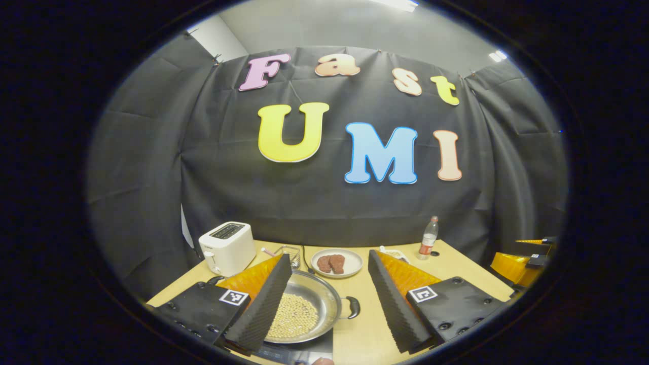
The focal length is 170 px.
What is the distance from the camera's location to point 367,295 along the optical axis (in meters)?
0.395

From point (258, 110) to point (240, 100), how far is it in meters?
0.174

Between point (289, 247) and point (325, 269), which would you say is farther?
point (289, 247)

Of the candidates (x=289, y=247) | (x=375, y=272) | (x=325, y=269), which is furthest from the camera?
(x=289, y=247)

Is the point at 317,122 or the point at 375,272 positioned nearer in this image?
the point at 375,272

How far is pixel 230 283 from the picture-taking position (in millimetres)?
78

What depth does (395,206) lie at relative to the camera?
74.2 cm

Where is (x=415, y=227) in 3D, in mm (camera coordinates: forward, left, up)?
(745, -487, -264)

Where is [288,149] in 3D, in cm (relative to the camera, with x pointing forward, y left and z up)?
(72.7, 16.8, 18.7)

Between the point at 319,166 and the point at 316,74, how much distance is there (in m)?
0.639

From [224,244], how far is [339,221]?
51.9cm

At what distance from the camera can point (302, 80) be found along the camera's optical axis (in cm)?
74.0

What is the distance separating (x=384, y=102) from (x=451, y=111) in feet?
1.630

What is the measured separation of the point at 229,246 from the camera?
43.3 centimetres

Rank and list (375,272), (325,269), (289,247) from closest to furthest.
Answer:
(375,272), (325,269), (289,247)

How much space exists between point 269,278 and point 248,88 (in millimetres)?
1075

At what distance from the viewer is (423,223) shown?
2.438ft

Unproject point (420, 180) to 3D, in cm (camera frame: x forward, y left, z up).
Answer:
(73.1, -49.3, 2.2)

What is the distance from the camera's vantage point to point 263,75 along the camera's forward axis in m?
0.747

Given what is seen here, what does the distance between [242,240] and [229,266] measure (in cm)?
13.0

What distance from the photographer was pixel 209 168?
717 millimetres

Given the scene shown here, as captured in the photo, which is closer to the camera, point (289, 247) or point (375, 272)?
point (375, 272)

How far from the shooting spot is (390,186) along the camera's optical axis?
2.418 feet
